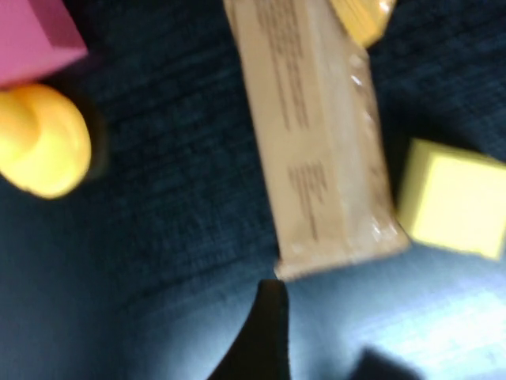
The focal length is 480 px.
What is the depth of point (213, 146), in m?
0.221
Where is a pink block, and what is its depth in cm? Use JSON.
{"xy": [32, 36], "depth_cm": 18.8}
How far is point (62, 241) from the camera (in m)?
0.240
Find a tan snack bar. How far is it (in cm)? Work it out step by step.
Pixel: (316, 134)
Edge pixels: (257, 140), (378, 116)
Span in the image = √((378 − 257)² + (140 − 116)²) = 123 px
Real span ≈ 5.2 cm
Depth = focal length × real span ÷ span in the image = 480 × 5.2 ÷ 123 = 20.3 cm
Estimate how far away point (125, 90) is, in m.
0.220
